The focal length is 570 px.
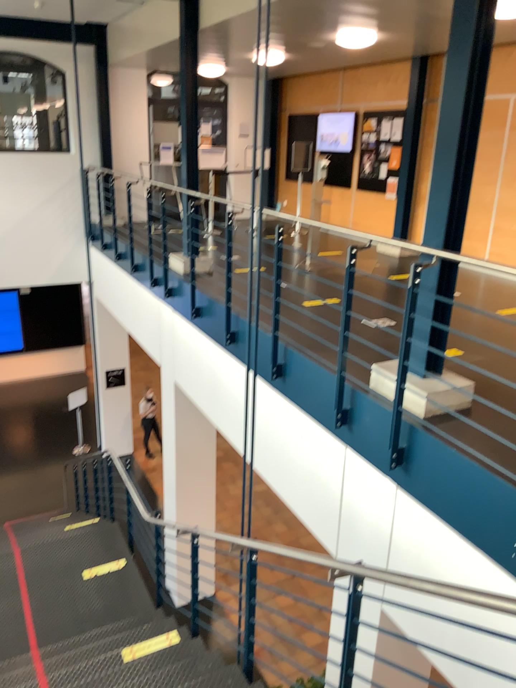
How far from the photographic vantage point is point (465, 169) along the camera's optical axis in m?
3.12

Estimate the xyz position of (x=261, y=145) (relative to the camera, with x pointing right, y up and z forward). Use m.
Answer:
(0.02, 0.86, 2.56)

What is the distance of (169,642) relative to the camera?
3883mm

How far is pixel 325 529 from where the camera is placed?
13.8 ft

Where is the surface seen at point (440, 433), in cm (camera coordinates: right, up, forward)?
(100, -53, 311)

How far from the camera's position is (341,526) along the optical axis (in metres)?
4.00

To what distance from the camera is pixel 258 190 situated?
2602mm

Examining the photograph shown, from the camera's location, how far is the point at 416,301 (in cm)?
297

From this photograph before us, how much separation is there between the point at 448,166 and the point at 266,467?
292 cm

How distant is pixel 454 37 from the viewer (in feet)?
9.69

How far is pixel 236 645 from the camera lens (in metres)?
3.31

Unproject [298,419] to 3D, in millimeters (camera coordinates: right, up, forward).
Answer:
(321, -643, 4426)

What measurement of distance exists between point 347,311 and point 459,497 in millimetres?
1204

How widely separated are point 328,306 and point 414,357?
167 centimetres

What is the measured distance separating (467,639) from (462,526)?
0.59 meters

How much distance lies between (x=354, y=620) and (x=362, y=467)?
1507 mm

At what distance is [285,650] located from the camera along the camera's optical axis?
3.02 meters

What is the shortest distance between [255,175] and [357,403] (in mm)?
1730
